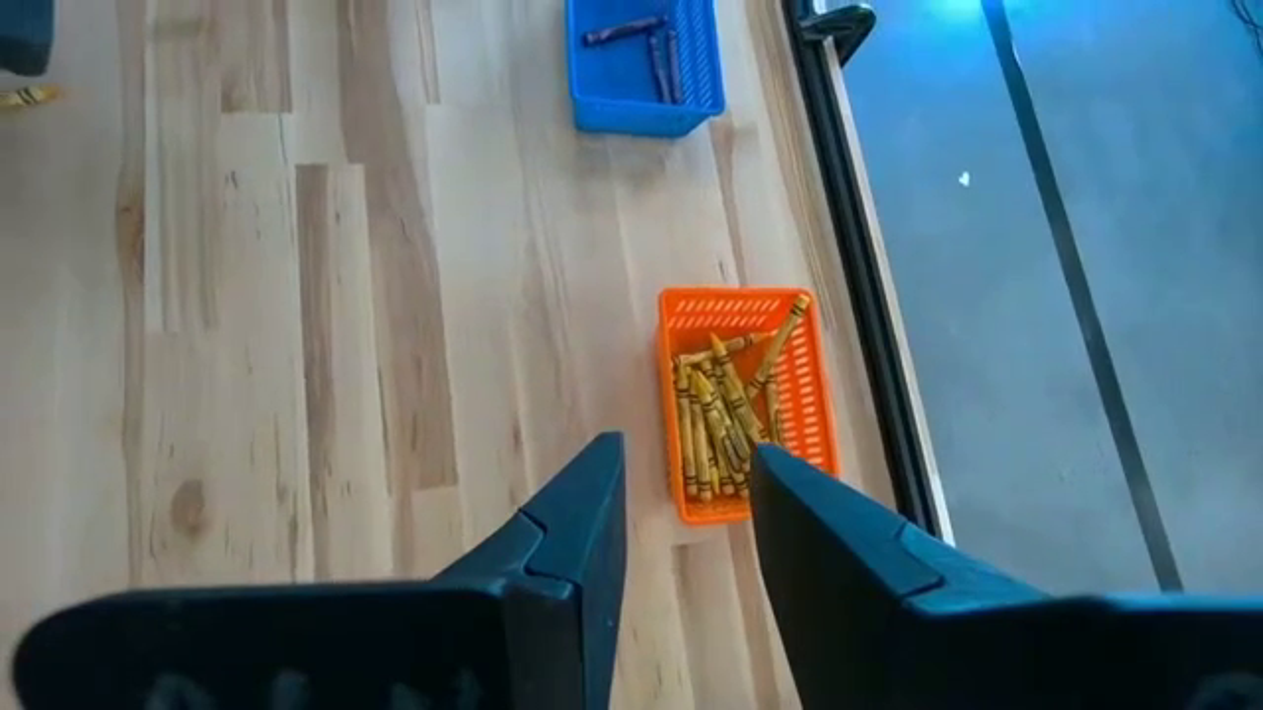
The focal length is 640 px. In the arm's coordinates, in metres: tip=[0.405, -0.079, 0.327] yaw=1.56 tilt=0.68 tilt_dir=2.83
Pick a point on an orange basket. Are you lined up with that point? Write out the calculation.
Orange basket: pixel (746, 401)
Spot straight below the gripper: (536, 523)
Error right in the image ≈ 0.145 m
Error up in the image ≈ 0.088 m
Image right, in the arm's axes = (cos(yaw), sin(yaw)) = (cos(1.56), sin(1.56)) = (0.011, 1.000)
Image up, in the arm's axes = (-sin(yaw), cos(yaw)) = (-1.000, 0.011)
Move = error right × image right + error up × image up = 0.145 × (0.011, 1.000) + 0.088 × (-1.000, 0.011) = (-0.086, 0.146) m
Goal = tip + move = (0.405, -0.079) + (-0.086, 0.146) = (0.319, 0.067) m
Length of the move = √((-0.086)² + 0.146²) = 0.169 m
Lined up (within 0.02 m)? 0.169 ≥ 0.02, so no
